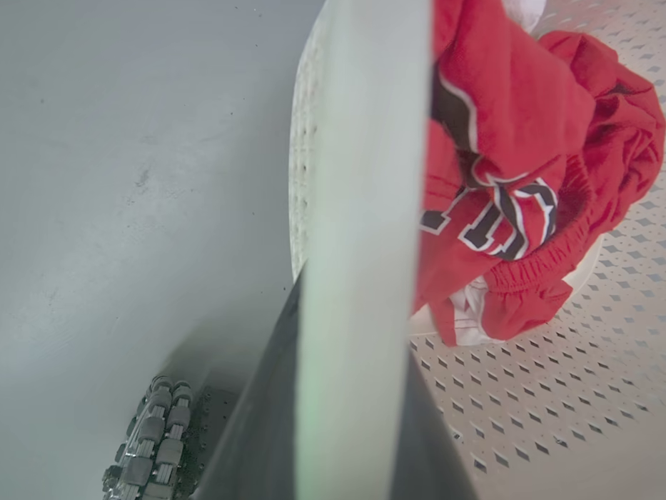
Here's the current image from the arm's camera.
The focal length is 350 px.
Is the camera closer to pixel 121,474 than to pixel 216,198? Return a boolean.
True

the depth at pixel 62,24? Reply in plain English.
The estimated depth of pixel 62,24 from the camera is 319 millimeters.

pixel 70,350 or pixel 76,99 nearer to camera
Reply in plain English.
Pixel 70,350 and pixel 76,99 differ in depth, and the closer of them is pixel 76,99.

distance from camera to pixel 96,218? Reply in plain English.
Seen from the camera, pixel 96,218 lies at a depth of 369 millimeters.

